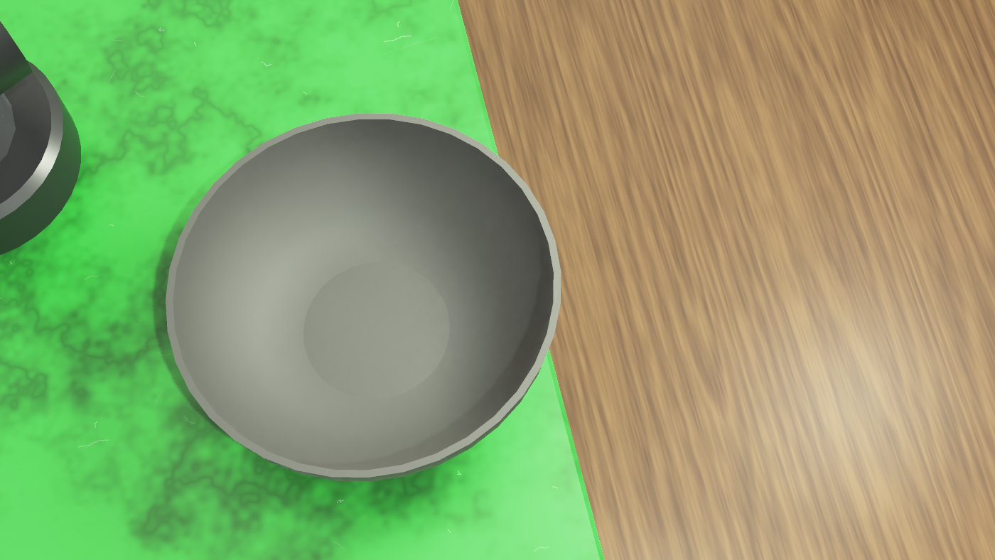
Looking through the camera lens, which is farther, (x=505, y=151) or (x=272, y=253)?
(x=505, y=151)

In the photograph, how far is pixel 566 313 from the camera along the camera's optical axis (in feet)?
5.20

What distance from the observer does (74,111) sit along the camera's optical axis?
0.70 m

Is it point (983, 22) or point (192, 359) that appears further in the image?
point (983, 22)

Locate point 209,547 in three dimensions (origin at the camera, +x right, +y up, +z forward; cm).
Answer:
(-11.9, -11.0, 61.0)

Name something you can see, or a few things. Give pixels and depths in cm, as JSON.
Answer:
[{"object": "bowl", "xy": [364, 296], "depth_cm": 64.8}]

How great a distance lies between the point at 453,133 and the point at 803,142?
1097 mm

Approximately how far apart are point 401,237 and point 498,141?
3.364ft

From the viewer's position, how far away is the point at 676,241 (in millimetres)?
1614

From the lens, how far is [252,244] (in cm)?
64.3

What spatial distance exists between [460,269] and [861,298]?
1.01 m

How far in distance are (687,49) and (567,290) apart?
1.095 ft

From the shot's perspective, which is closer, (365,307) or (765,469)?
(365,307)

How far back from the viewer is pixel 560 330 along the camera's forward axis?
5.177 ft

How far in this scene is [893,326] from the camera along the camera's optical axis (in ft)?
5.13

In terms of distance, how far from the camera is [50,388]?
0.64 m

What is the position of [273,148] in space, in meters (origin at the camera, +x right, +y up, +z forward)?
(-0.095, 0.056, 0.628)

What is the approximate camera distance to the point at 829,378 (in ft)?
5.07
